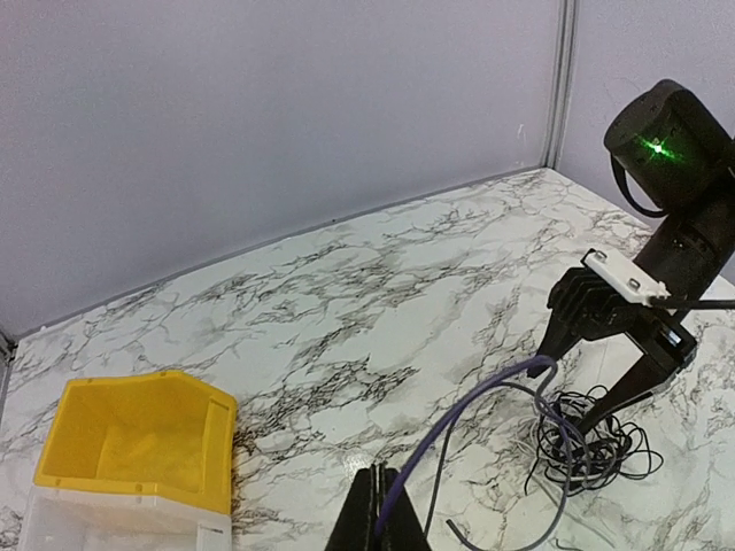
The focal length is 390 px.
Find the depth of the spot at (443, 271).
52.9 cm
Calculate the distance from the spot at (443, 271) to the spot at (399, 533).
47.9 cm
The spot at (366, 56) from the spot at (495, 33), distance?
26.7 cm
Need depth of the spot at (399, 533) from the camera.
6.3 cm
